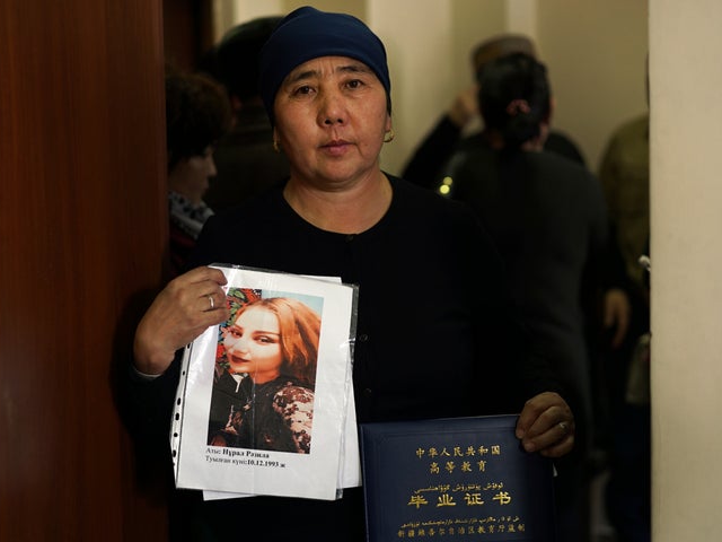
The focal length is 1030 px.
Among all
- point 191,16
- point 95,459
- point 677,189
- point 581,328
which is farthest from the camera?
point 191,16

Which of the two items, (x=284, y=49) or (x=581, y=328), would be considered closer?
(x=284, y=49)

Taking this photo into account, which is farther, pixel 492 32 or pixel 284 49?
pixel 492 32

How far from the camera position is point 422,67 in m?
5.31

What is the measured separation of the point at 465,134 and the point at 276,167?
110 inches

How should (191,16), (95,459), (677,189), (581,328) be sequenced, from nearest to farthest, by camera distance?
1. (677,189)
2. (95,459)
3. (581,328)
4. (191,16)

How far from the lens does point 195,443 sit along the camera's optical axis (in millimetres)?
1524

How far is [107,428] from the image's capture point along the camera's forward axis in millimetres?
1590

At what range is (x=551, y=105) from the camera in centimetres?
345

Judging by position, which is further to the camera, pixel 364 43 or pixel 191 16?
pixel 191 16

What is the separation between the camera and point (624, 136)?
181 inches

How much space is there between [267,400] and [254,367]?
5cm

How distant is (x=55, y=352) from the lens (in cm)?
143

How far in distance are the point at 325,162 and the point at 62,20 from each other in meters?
0.44

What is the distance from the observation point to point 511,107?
10.9 ft

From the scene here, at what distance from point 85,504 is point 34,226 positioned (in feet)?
1.41

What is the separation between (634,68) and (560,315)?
2650 millimetres

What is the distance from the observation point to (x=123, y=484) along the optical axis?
64.9 inches

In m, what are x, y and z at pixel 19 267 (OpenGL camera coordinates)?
(-0.43, 0.01, -1.31)

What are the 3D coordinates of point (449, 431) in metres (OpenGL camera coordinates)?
(0.13, -0.23, -1.51)

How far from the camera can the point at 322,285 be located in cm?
154

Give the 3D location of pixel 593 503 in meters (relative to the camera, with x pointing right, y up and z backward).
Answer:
(1.04, -1.03, -4.62)

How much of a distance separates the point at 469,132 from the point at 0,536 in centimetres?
447
